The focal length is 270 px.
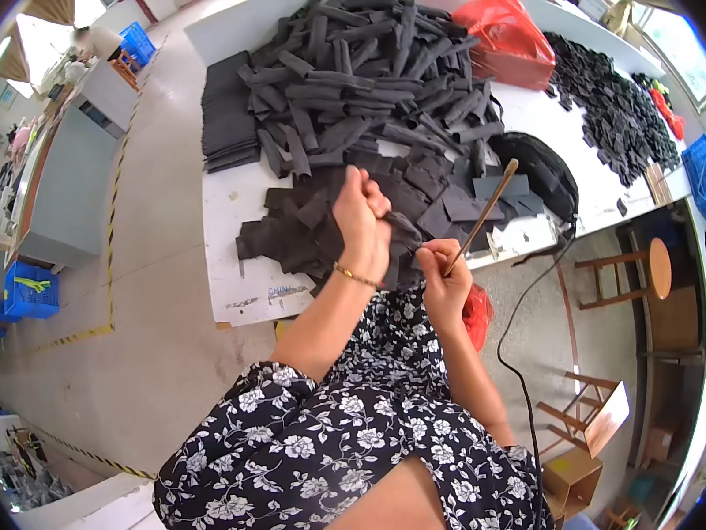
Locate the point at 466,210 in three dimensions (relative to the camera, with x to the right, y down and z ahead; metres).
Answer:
(0.231, -0.112, 0.514)

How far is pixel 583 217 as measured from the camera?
1.760 ft

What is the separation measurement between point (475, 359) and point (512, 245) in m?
0.31

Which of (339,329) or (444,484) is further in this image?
(339,329)

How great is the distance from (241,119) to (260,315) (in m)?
0.48

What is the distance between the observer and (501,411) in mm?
344

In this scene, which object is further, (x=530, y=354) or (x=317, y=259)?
(x=530, y=354)

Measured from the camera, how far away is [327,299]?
341mm

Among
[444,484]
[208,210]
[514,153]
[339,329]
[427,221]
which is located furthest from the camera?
[208,210]

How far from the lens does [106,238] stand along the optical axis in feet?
5.10

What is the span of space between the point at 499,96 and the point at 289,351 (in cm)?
85.4

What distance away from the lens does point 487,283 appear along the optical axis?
130.0cm

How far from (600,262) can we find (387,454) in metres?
1.81

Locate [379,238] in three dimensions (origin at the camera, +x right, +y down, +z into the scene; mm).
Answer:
(33, -34, 346)

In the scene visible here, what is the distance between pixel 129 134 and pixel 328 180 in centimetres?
256.7

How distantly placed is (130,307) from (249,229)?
1579mm

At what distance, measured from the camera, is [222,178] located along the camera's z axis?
23.75 inches

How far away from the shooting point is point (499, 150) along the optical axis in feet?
1.80

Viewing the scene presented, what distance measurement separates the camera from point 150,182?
1448mm

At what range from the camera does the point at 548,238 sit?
0.53m

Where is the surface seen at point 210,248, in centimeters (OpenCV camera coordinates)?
(-32.9, -3.9, 56.6)

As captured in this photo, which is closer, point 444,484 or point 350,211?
point 444,484

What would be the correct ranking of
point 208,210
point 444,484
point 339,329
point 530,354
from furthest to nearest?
1. point 530,354
2. point 208,210
3. point 339,329
4. point 444,484
